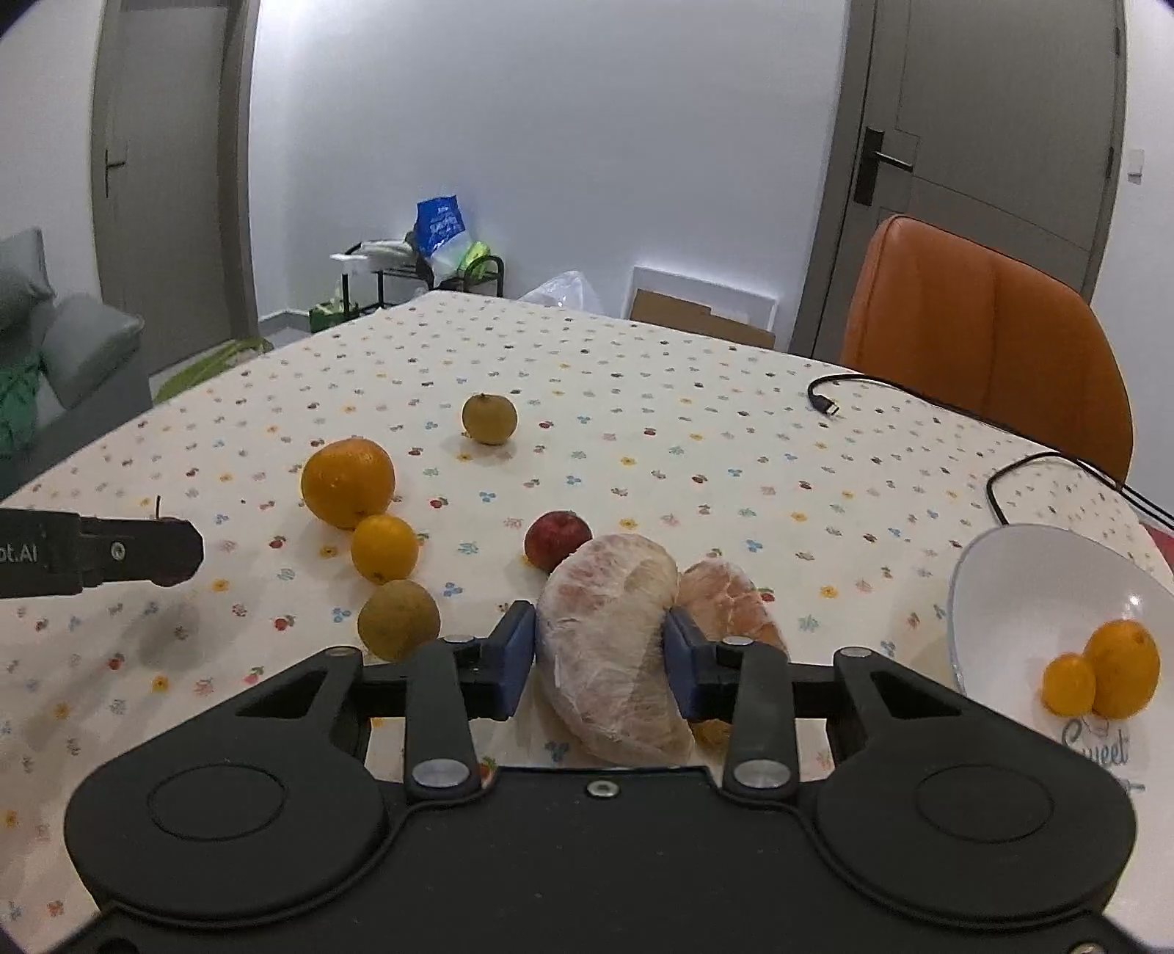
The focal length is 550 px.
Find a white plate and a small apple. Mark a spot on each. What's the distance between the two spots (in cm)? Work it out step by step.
White plate: at (1033, 591), depth ≈ 18.5 cm
Small apple: at (556, 534), depth ≈ 19.9 cm
Gap in the image plane ≈ 21.1 cm
Depth gap = 19.9 - 18.5 = 1.4 cm
Total distance = √(gap in the image plane² + depth gap²) = √(21.1² + 1.4²) = 21.1 cm
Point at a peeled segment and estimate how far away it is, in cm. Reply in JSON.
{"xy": [605, 601], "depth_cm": 12.9}
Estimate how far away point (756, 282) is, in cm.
152.6
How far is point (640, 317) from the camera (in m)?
1.652
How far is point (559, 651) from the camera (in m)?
0.123
